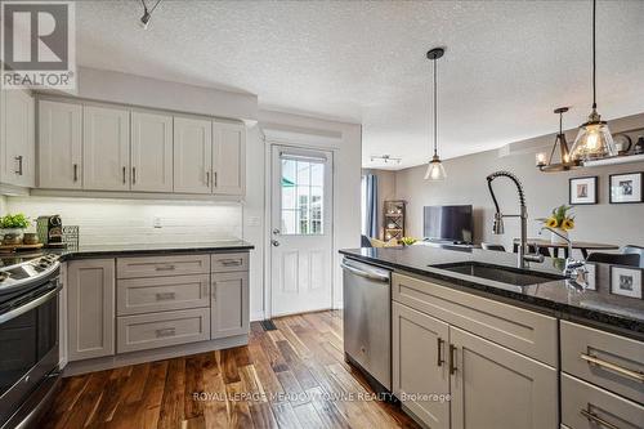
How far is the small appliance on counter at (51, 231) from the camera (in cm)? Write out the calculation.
Edges: (49, 215), (49, 244)
True size ≈ 23.6 cm
Size in the image = 244 − 215 = 29 px
Focal length ≈ 290 px
Depth = focal length × true size ÷ size in the image = 290 × 23.6 ÷ 29 = 236.0 cm
